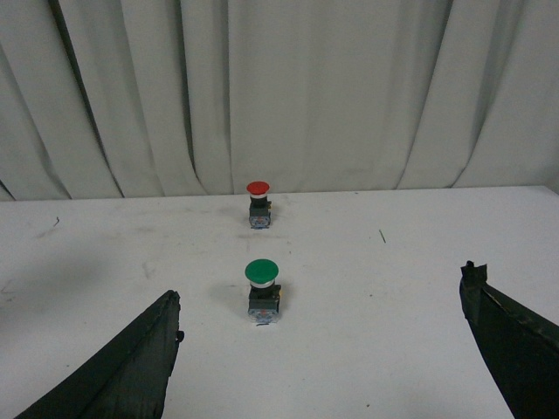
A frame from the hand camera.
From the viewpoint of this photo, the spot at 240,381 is 36.3cm away.
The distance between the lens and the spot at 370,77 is 57.0cm.
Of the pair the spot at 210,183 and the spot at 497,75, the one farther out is the spot at 210,183.
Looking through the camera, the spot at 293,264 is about 52.8cm away.
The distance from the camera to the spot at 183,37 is 54.7cm.
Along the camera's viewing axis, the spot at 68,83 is 57.8cm out.
